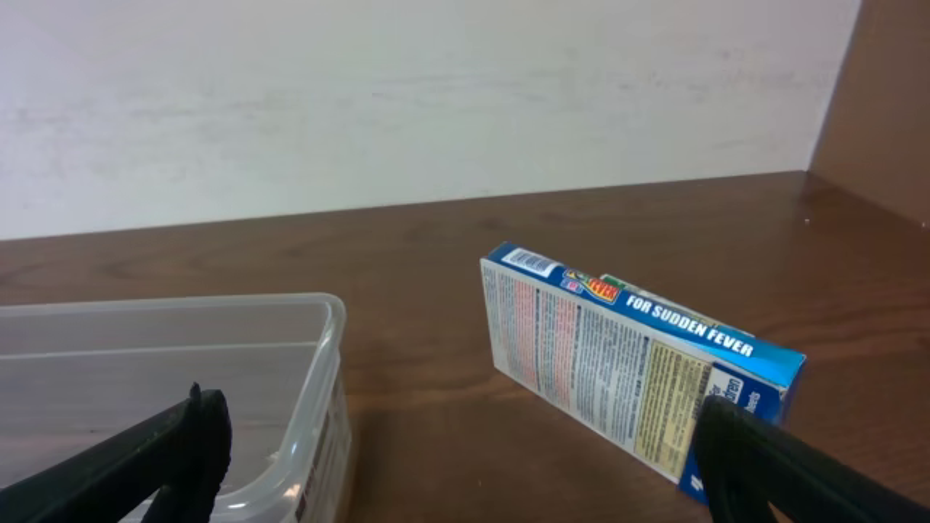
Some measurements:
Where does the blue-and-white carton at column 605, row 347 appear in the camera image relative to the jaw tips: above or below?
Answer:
Above.
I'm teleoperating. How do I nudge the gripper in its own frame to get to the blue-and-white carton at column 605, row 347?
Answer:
Right by 7.7 cm, down by 7.7 cm and forward by 13.9 cm.
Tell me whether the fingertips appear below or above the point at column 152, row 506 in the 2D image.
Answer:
Above.
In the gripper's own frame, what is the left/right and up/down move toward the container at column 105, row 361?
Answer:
Left by 21.4 cm and down by 10.0 cm.
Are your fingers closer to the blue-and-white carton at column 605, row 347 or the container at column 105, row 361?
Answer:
The blue-and-white carton.
